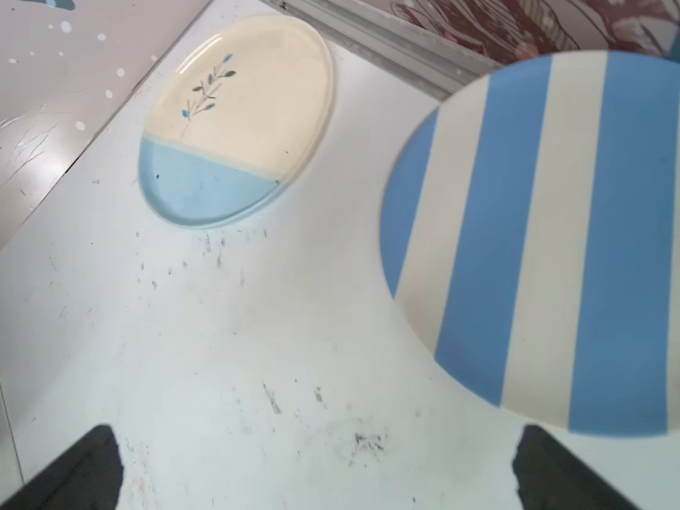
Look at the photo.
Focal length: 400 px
<question>Tell me how far into the scene the spot at pixel column 574, row 374 sits, measured from the camera. In centimeters, please. Reply in plain English.</question>
<answer>The scene depth at the spot at pixel column 574, row 374 is 21.2cm.</answer>
<question>The spot at pixel column 270, row 302 closer than 20cm to the lens? Write 1 for yes and 0 for no.</question>
<answer>0</answer>
<question>Estimate the distance from the camera to the spot at pixel column 506, row 195. In centimeters, please. Reply in plain English.</question>
<answer>The spot at pixel column 506, row 195 appears at a camera distance of 24.9cm.</answer>
